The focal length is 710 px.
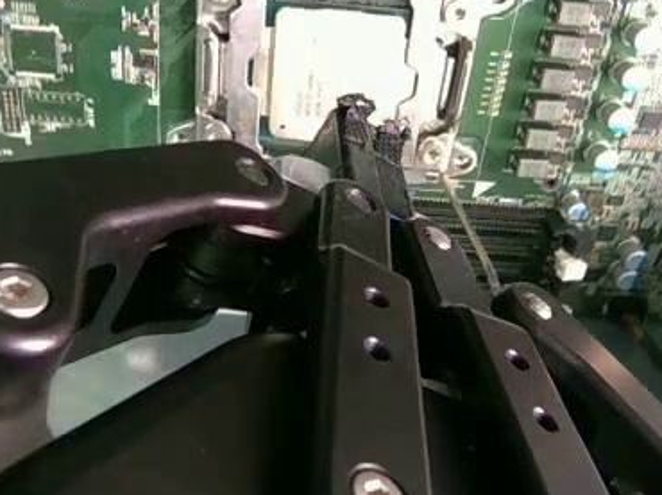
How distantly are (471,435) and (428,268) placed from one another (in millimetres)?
32

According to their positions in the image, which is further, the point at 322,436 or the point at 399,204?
the point at 399,204

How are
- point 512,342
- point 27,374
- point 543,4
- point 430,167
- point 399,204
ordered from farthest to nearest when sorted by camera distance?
1. point 430,167
2. point 543,4
3. point 399,204
4. point 512,342
5. point 27,374

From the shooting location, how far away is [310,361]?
86mm

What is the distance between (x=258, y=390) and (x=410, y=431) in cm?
1.8

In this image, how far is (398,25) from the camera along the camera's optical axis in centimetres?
20.3

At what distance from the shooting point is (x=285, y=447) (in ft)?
0.254

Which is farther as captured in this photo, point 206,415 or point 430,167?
point 430,167

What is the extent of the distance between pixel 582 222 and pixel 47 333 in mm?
211

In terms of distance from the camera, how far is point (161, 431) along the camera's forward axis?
2.83 inches

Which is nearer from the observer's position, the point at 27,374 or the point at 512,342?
the point at 27,374

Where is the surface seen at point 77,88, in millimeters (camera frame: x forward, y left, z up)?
(218, 80, 50)

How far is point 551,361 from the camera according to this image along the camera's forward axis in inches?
4.43

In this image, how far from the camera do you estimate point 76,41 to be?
0.209 metres

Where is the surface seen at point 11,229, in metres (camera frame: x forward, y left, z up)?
(0.078, 0.036, 0.002)

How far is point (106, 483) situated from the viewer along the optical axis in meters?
0.064

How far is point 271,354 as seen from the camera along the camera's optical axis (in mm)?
89

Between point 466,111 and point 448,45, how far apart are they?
0.95 inches

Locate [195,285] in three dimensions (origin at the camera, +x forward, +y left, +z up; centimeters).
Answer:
(11.0, 2.1, -0.6)

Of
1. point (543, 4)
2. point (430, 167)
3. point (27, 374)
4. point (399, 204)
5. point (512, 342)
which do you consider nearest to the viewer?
point (27, 374)

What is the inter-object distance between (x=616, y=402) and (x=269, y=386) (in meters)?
0.054

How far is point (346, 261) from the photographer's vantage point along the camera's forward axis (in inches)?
3.90

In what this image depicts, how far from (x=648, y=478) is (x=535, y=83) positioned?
146mm
